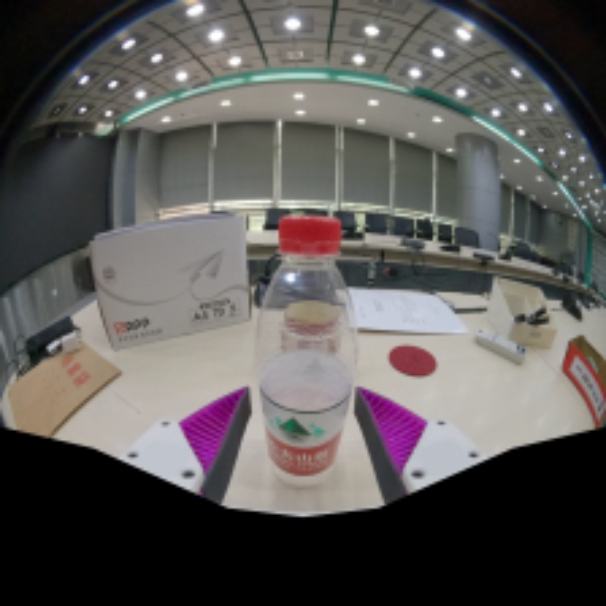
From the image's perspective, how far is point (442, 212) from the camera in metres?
5.289

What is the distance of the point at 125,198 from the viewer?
3.199 metres

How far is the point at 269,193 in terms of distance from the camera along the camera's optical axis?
15.109 feet

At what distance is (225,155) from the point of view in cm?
410.5

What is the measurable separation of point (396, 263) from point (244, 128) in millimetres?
4542

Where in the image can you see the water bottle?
(304, 366)

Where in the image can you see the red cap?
(312, 236)

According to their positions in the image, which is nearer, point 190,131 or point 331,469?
point 331,469

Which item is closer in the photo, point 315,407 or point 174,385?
point 315,407

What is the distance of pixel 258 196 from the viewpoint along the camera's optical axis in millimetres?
4593

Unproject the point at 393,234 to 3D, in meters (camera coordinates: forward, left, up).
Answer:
(4.949, -2.022, 1.537)

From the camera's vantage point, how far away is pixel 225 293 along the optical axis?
443 millimetres

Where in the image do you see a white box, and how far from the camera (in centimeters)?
(169, 280), 37.1 centimeters

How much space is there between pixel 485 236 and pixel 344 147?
3539mm

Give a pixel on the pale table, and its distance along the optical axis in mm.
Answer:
(474,380), 299 mm

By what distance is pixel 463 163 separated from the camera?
123.28 inches

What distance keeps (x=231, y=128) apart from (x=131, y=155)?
2.236m

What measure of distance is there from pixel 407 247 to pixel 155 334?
171.7cm

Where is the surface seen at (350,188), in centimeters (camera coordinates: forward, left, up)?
(483.8, -103.5, 256.9)

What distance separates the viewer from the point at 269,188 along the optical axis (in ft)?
14.978

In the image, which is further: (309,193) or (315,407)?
(309,193)
